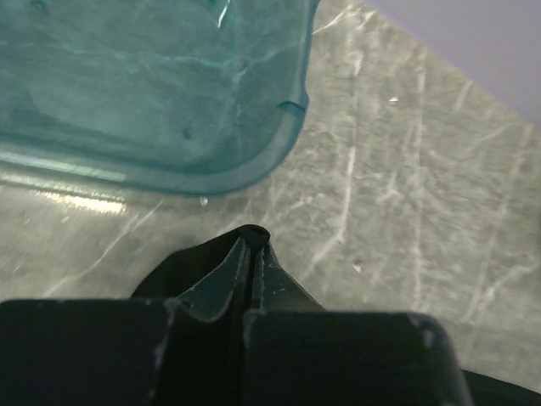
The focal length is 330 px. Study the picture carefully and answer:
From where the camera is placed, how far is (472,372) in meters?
0.423

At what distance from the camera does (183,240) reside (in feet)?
0.897

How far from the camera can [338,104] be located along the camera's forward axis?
351 millimetres

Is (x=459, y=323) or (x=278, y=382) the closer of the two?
(x=278, y=382)

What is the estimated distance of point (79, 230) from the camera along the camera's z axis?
0.241 m

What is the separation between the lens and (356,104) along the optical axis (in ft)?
1.186

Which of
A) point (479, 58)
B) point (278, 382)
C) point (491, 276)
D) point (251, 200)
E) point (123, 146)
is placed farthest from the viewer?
point (491, 276)

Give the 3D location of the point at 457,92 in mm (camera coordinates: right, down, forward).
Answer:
(248, -147, 438)

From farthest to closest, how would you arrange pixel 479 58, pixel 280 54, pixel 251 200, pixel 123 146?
pixel 479 58 → pixel 280 54 → pixel 251 200 → pixel 123 146

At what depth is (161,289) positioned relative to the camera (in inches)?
10.15

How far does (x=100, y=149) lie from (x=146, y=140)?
0.113 feet

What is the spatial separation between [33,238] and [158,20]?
19.5 cm

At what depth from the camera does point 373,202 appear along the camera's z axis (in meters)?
0.364

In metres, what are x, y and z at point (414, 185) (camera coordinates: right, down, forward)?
(0.170, -0.021, 0.393)

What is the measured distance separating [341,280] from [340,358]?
0.323 meters

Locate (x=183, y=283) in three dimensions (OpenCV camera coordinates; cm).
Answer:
(-6.9, 6.4, 26.3)

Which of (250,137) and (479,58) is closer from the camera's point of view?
(250,137)

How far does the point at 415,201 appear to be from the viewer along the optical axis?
39.2 centimetres

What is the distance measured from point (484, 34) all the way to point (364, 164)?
207 mm

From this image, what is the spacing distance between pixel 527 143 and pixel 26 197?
0.634 m

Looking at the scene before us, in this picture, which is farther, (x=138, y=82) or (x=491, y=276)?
(x=491, y=276)

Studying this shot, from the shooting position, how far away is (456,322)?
0.412 meters

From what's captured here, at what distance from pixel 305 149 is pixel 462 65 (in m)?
0.271
